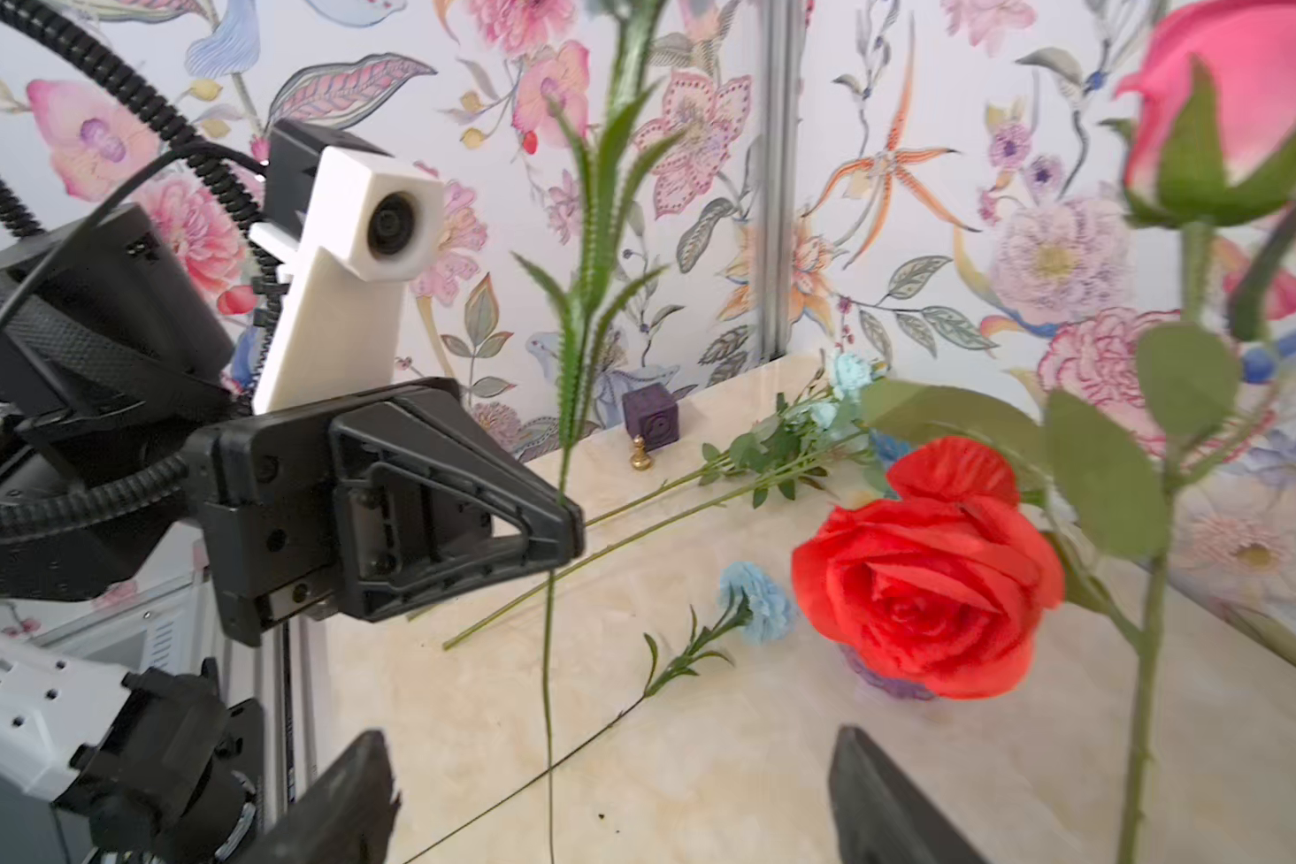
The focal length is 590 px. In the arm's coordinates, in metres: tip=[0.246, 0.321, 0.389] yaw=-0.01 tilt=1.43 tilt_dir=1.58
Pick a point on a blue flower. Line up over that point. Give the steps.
Blue flower: at (748, 582)
Spot straight below the gripper: below the picture
Error right in the picture: about 0.081 m
Error up in the picture: about 0.310 m
Picture right, in the arm's axes = (cos(yaw), sin(yaw)) = (cos(-0.01), sin(-0.01)) = (1.000, -0.010)
Picture up, in the arm's axes = (-sin(yaw), cos(yaw)) = (0.010, 1.000)
Move = error right * picture right + error up * picture up = 0.081 * (1.000, -0.010) + 0.310 * (0.010, 1.000) = (0.084, 0.309) m
New position = tip + move = (0.246, 0.321) + (0.084, 0.309) = (0.330, 0.630) m
Length of the move = sqrt(0.084^2 + 0.309^2) = 0.320 m
Lined up to begin with (within 0.02 m)? 0.320 >= 0.02, so no
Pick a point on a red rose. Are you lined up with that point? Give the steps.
Red rose: at (925, 578)
Spot straight below the gripper: below the picture
Error right in the picture: about 0.096 m
Error up in the picture: about 0.087 m
Picture right, in the arm's axes = (cos(yaw), sin(yaw)) = (cos(-0.01), sin(-0.01)) = (1.000, -0.010)
Picture up, in the arm's axes = (-sin(yaw), cos(yaw)) = (0.010, 1.000)
Move = error right * picture right + error up * picture up = 0.096 * (1.000, -0.010) + 0.087 * (0.010, 1.000) = (0.097, 0.086) m
New position = tip + move = (0.246, 0.321) + (0.097, 0.086) = (0.343, 0.407) m
Length of the move = sqrt(0.097^2 + 0.086^2) = 0.130 m
Lined up (within 0.02 m)? 0.130 >= 0.02, so no
